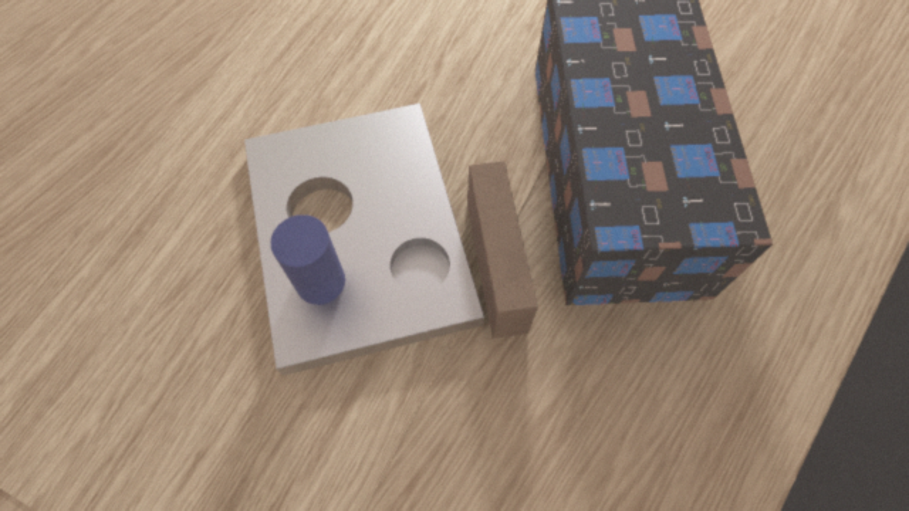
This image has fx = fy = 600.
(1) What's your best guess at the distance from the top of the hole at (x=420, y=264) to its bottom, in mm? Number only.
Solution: 13
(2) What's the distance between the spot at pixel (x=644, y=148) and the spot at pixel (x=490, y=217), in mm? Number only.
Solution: 117
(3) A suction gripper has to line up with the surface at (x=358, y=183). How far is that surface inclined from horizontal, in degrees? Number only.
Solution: 1
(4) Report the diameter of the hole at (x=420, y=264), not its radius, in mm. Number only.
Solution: 47
